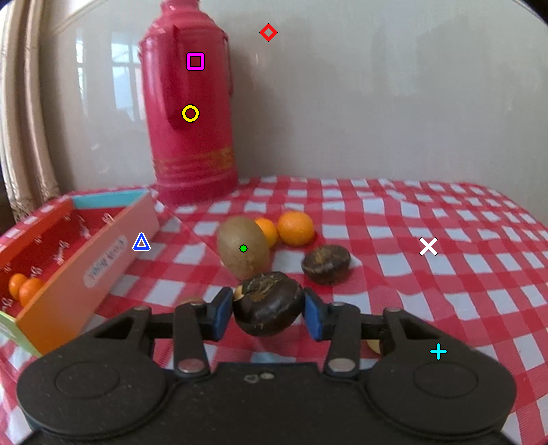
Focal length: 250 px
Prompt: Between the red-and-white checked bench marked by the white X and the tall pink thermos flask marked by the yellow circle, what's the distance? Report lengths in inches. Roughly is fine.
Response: Approximately 14 in.

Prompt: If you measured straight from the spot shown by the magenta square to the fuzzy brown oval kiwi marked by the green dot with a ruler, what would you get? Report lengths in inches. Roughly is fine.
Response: Around 11 in, point to point.

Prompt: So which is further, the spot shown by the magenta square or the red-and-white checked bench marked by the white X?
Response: The spot shown by the magenta square, it's more distant.

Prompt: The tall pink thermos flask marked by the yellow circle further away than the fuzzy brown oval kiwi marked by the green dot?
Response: Yes.

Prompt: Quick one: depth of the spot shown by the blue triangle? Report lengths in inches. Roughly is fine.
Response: About 11 in from the camera.

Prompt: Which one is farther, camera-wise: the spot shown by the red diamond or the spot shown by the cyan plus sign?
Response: The spot shown by the red diamond is further away.

